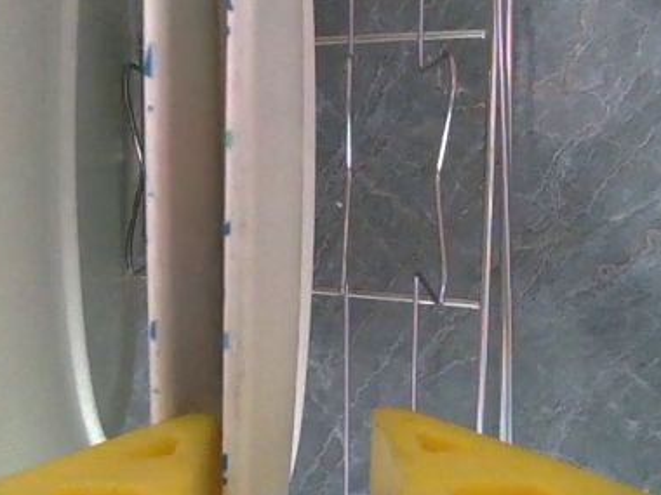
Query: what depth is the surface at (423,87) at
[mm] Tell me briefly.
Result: The surface at (423,87) lies at roughly 300 mm from the camera.
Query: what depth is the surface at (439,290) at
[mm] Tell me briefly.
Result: The surface at (439,290) lies at roughly 310 mm from the camera.
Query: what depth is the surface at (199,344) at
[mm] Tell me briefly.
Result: The surface at (199,344) lies at roughly 91 mm from the camera.
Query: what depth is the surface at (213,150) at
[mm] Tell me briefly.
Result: The surface at (213,150) lies at roughly 90 mm from the camera.
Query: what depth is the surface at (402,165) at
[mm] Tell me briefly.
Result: The surface at (402,165) lies at roughly 308 mm from the camera.
